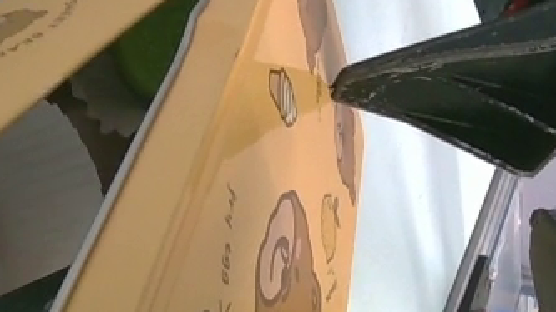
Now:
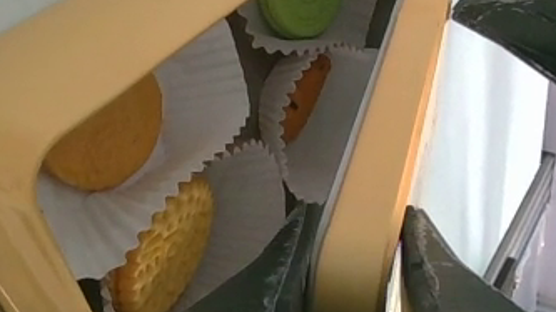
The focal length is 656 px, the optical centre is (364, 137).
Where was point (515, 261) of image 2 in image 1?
[487, 257]
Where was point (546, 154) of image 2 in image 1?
hidden
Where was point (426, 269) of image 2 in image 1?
on the gripper
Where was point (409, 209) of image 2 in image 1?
moved
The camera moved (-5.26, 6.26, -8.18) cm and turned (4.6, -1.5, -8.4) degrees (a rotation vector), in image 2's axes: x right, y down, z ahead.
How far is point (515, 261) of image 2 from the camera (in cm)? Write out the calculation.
In image 1: (487, 257)
Lens distortion: small
Without the rotation = (487, 257) rotated by (-4.6, 1.5, 8.4) degrees = (484, 331)
Parallax in y = 331 - 261 = 70 px
Pixels from centre = 331 - 137 = 194 px
Depth = (focal length * move down - pixels from centre * move ahead) / parallax = (656 * 6.26 - 194 * (-8.18)) / 70 = (4106.56 - (-1586.92)) / 70 = 5693.48 / 70 = 81.3 cm
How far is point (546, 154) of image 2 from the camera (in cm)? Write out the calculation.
In image 1: hidden, so can't triangulate
Estimated depth: about 95.3 cm
